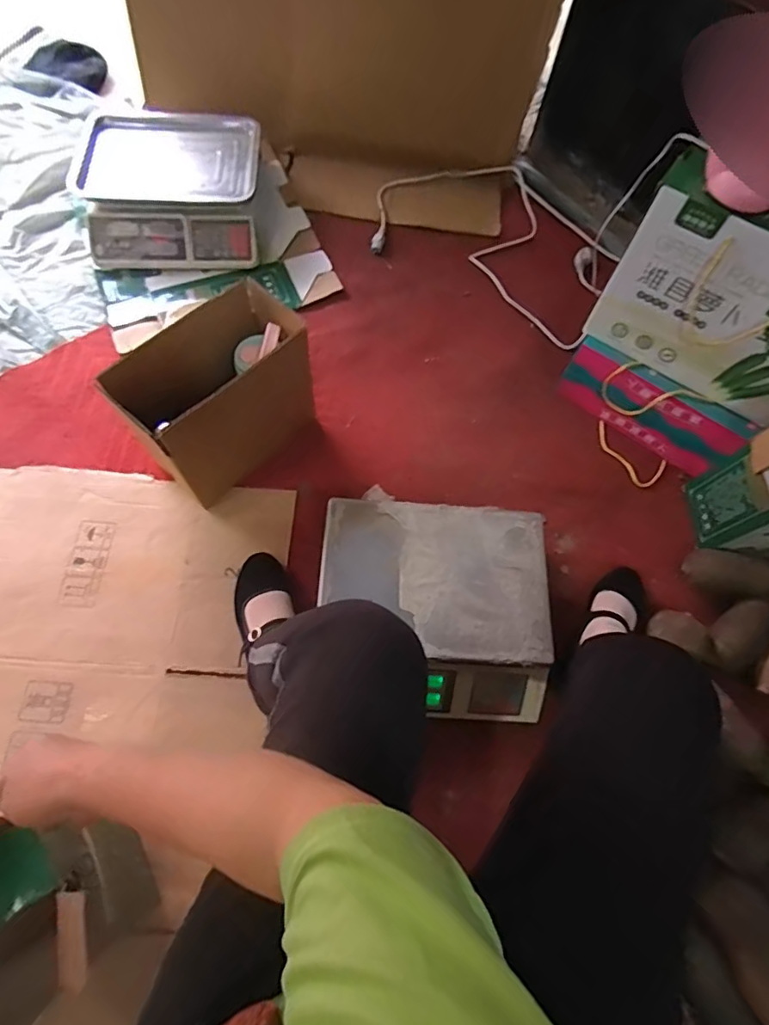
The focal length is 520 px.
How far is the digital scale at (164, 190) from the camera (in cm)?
108.8
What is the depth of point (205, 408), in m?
0.757
